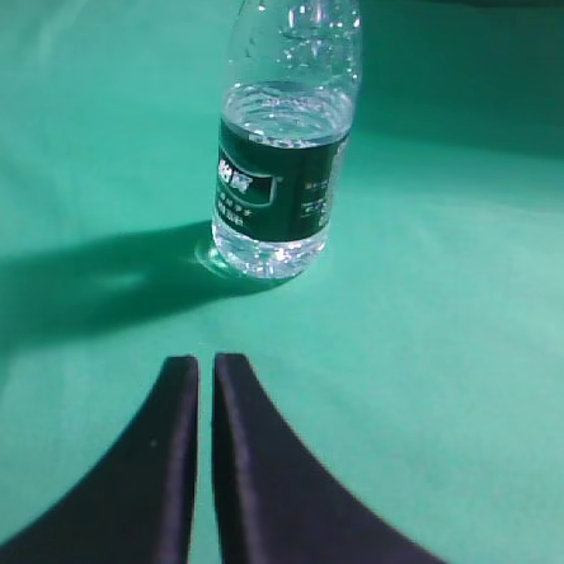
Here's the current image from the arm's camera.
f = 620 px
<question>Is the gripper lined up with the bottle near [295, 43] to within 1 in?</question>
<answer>nope</answer>
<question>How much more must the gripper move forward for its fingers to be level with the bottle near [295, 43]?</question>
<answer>155 mm</answer>
